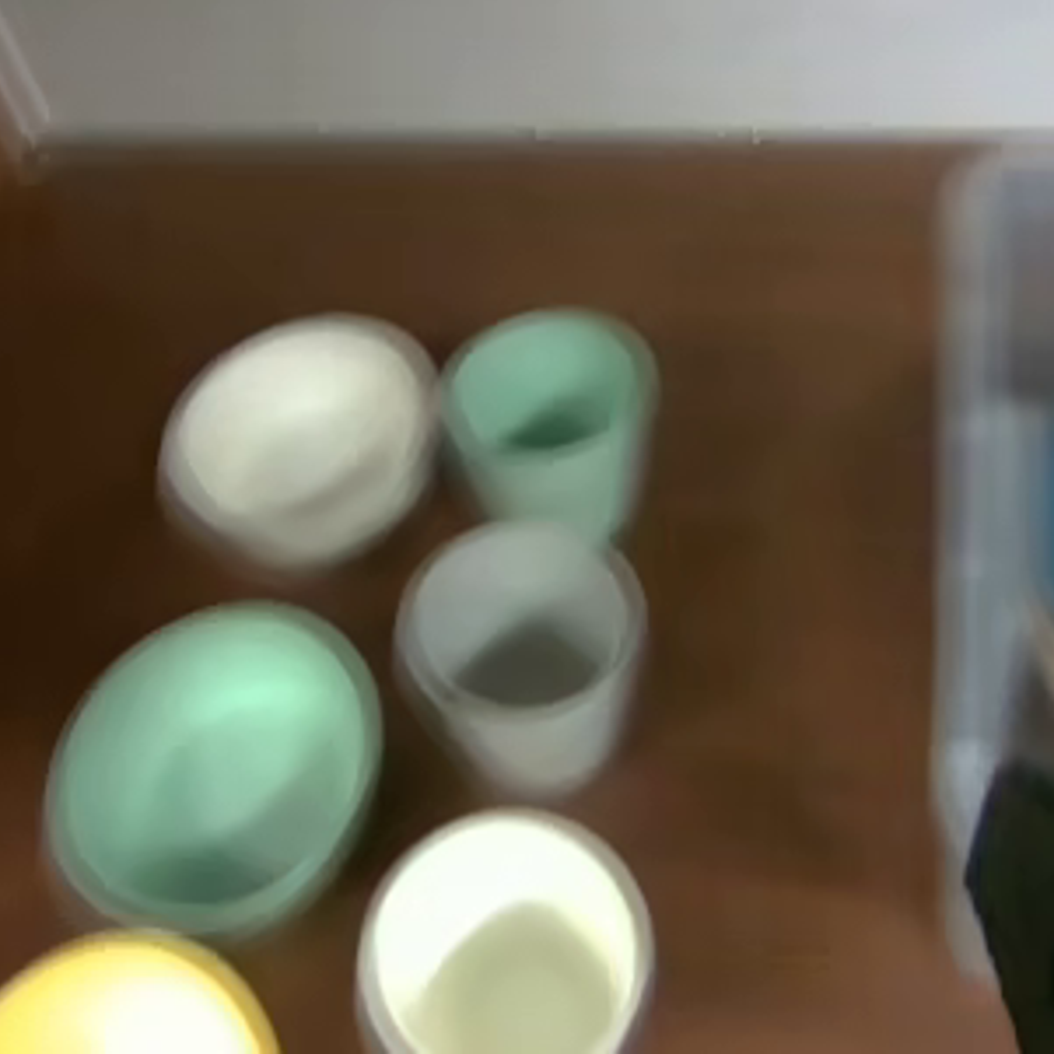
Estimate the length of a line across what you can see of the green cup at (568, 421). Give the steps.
True span ~ 8.1 cm
Opposite edges: (445, 399), (645, 436)
Span in pixels = sqrt((645 - 445)**2 + (436 - 399)**2) = 203 px
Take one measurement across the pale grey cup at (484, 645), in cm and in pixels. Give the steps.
True span ~ 8.0 cm
Opposite edges: (401, 625), (632, 683)
Span in pixels = sqrt((632 - 401)**2 + (683 - 625)**2) = 238 px
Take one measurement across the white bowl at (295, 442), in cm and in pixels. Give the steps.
True span ~ 11.8 cm
Opposite edges: (297, 323), (297, 569)
Span in pixels = 569 - 323 = 246 px
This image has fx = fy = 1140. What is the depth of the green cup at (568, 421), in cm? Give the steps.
Depth = focal length * true span / span in pixels = 1140 * 8.1 / 203 = 45.5 cm
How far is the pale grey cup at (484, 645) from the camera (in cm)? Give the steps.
Depth = focal length * true span / span in pixels = 1140 * 8.0 / 238 = 38.3 cm
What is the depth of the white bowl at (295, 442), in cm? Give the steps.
Depth = focal length * true span / span in pixels = 1140 * 11.8 / 246 = 54.7 cm
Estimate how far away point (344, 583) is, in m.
0.51
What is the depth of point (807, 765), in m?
0.42
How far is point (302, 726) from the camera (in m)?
0.46
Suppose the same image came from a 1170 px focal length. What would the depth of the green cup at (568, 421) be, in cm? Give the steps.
Depth = focal length * true span / span in pixels = 1170 * 8.1 / 203 = 46.7 cm
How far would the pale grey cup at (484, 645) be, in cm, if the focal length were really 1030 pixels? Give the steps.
Depth = focal length * true span / span in pixels = 1030 * 8.0 / 238 = 34.6 cm
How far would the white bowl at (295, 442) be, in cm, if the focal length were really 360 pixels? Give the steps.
Depth = focal length * true span / span in pixels = 360 * 11.8 / 246 = 17.3 cm
